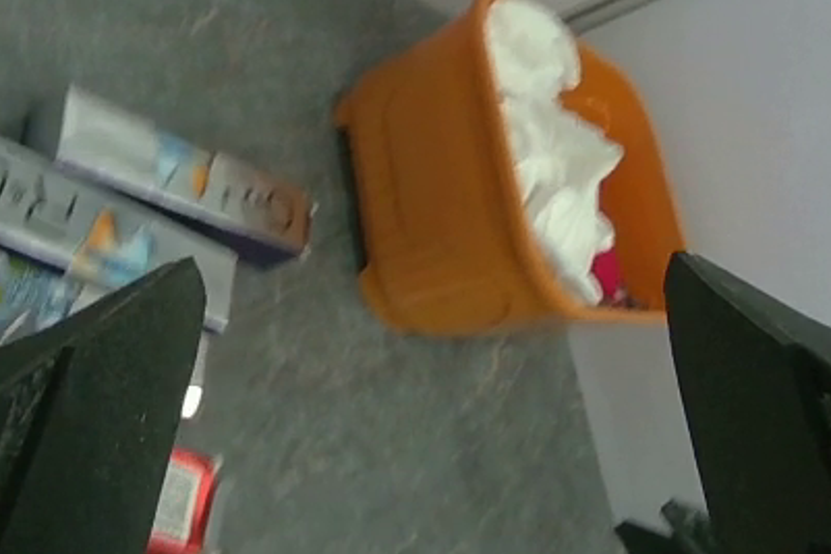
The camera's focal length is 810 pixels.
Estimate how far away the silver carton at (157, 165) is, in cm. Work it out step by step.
Actual size ≈ 19.2 cm
Endpoints: (42, 108), (307, 241)
Size in the image = sqrt((307 - 42)^2 + (241 - 108)^2) = 297 px
Distance = focal length * actual size / size in the image = 810 * 19.2 / 297 = 52.4 cm
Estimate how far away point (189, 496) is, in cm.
42.8
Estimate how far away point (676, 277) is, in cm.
14.2
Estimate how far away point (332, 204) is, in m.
0.67
